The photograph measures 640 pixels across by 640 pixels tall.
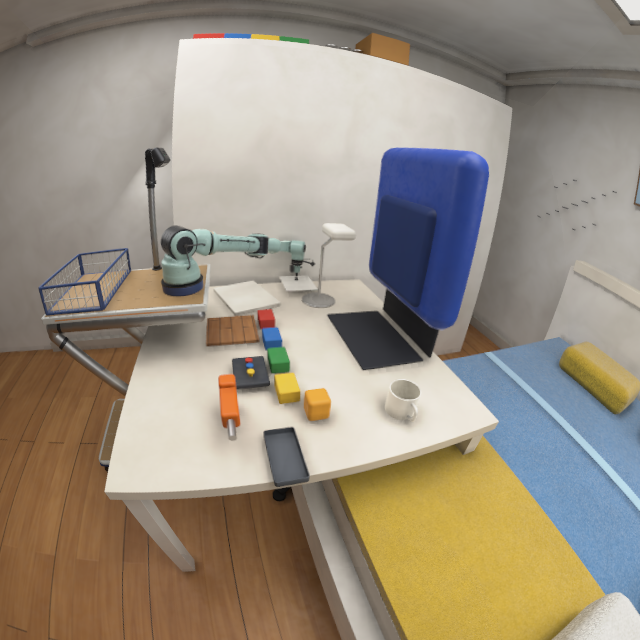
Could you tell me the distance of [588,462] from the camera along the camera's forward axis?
914mm

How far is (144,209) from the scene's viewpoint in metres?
1.980

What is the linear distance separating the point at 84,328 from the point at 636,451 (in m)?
2.535

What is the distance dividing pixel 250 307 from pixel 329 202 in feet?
2.567

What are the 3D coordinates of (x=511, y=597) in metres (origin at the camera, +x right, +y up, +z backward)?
(0.531, -0.769, -0.515)

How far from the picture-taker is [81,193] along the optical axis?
1.746 meters

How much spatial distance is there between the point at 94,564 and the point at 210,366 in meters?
1.151

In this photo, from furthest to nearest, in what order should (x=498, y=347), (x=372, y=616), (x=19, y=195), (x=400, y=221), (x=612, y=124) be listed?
(x=498, y=347)
(x=19, y=195)
(x=612, y=124)
(x=400, y=221)
(x=372, y=616)

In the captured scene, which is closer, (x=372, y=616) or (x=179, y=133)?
(x=372, y=616)

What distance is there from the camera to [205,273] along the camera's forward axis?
1.334 m

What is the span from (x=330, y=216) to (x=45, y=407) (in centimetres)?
239.5

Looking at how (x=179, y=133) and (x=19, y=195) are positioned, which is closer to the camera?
(x=179, y=133)

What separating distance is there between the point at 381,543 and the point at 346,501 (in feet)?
0.574

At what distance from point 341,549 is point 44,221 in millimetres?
2831

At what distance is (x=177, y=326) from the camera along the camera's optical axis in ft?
4.397

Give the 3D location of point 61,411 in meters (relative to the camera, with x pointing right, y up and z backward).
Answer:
(-1.800, -0.637, -1.618)

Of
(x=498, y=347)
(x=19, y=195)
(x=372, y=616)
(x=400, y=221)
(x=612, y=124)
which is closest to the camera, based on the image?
(x=372, y=616)

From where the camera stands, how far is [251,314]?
1.495 meters

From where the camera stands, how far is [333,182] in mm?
1710

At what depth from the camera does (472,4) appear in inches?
42.06

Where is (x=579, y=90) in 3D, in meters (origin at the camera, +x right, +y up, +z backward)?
(2.124, 1.879, -1.456)

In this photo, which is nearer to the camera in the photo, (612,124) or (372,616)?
(372,616)

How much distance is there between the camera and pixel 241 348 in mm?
1236
